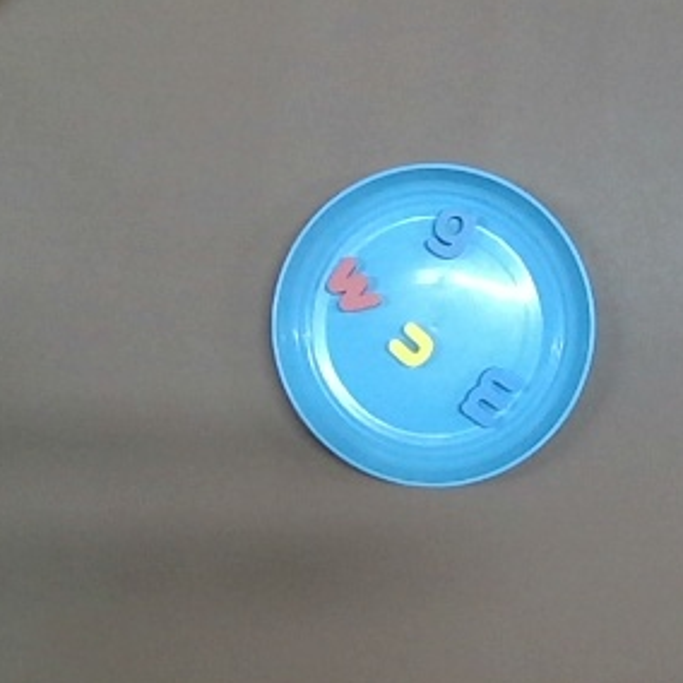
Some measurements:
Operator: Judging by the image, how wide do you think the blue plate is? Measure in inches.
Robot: Approximately 7.8 in
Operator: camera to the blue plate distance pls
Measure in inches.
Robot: Approximately 22.9 in
